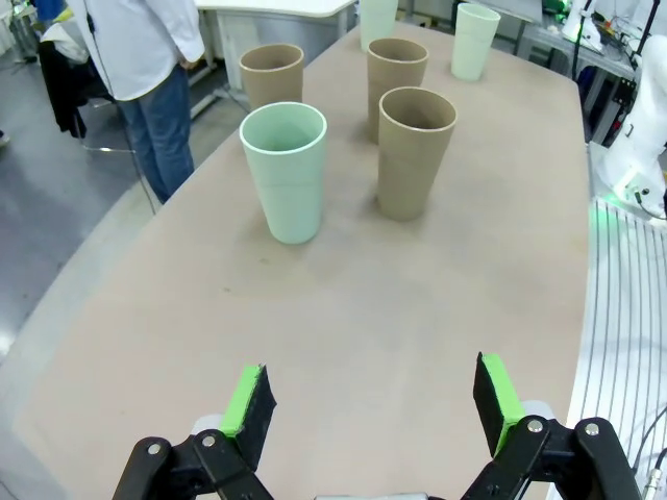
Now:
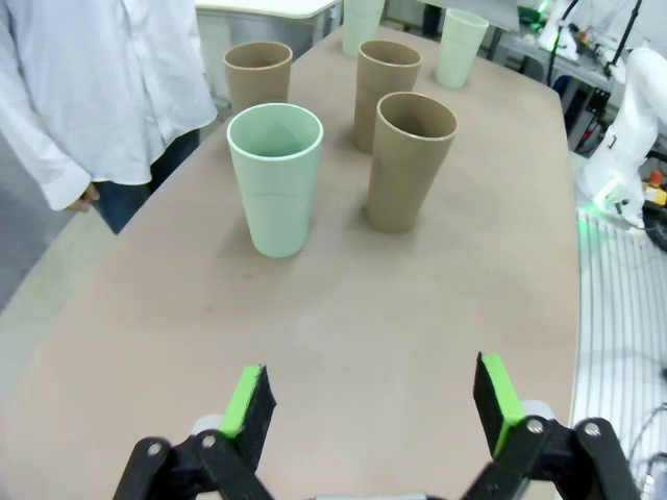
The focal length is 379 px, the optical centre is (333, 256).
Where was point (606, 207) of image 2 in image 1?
[626, 197]
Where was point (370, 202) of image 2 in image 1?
[379, 191]
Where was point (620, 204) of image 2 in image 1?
[640, 194]
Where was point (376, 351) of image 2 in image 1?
[381, 331]
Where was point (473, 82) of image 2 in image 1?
[489, 75]
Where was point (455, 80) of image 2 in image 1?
[471, 73]
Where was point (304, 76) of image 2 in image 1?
[323, 73]
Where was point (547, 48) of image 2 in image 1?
[571, 39]
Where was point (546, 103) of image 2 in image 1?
[563, 94]
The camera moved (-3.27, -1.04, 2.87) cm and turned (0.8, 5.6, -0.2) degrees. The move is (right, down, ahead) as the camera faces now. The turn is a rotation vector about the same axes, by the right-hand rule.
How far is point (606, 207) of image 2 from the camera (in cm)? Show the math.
In image 1: (626, 197)
Lens distortion: too large to triangulate
Estimated depth ~ 74.8 cm
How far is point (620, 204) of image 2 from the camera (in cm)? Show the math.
In image 1: (640, 194)
Lens distortion: too large to triangulate
Estimated depth ~ 72.9 cm
